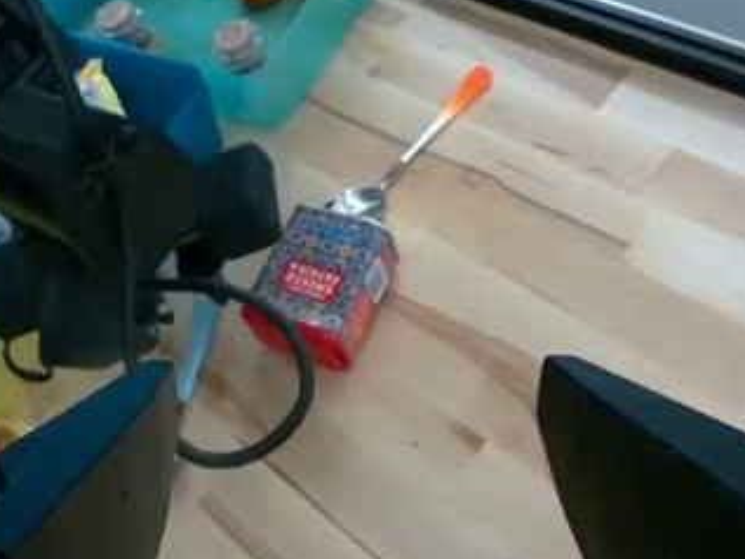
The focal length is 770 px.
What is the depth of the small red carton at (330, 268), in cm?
46.8
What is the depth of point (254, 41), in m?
0.54
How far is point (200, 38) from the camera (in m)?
0.65
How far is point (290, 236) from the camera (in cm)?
46.6
